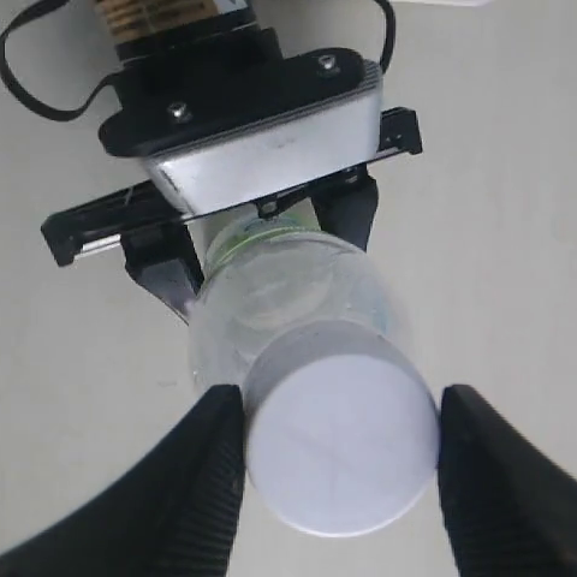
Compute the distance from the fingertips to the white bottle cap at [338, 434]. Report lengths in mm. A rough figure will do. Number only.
23

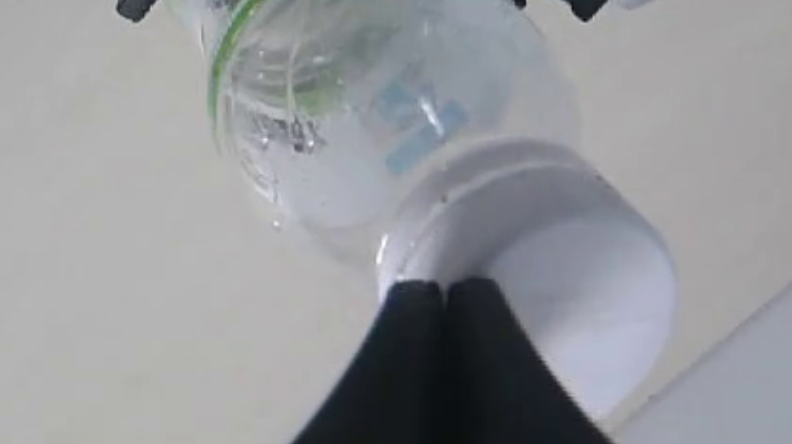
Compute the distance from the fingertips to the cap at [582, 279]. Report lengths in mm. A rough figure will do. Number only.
20

